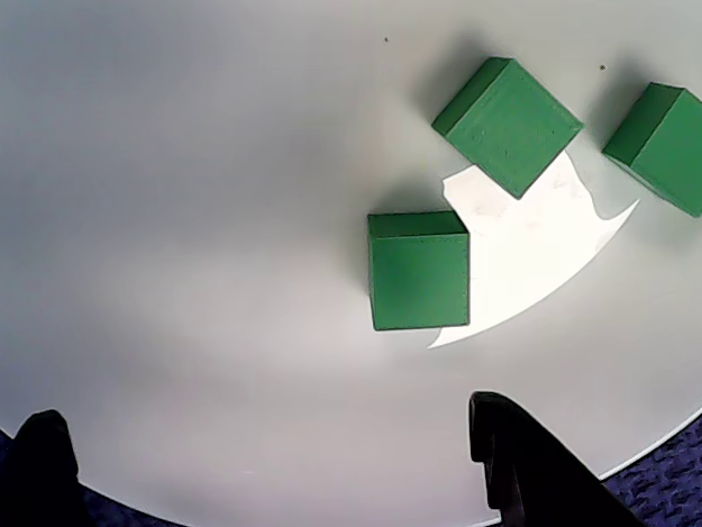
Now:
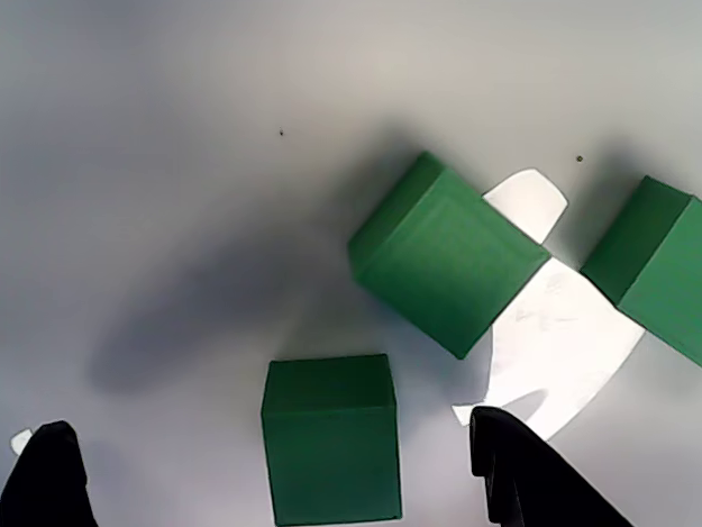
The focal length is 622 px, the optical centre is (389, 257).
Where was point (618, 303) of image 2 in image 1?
[630, 164]
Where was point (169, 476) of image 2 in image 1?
[271, 320]
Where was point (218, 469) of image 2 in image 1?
[317, 310]
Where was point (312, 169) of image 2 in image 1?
[408, 64]
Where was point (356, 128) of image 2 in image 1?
[439, 37]
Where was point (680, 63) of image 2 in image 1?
[673, 6]
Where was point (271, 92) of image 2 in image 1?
[377, 8]
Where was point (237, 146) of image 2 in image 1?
[352, 45]
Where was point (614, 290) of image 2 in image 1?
[628, 155]
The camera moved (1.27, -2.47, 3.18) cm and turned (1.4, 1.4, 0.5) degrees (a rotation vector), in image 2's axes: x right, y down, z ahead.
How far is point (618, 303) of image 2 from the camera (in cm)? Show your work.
In image 1: (630, 164)
Lens distortion: too large to triangulate
Depth by eye ~ 9.1 cm
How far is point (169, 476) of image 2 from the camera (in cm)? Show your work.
In image 1: (271, 320)
Lens distortion: too large to triangulate
Depth by eye ~ 10.6 cm
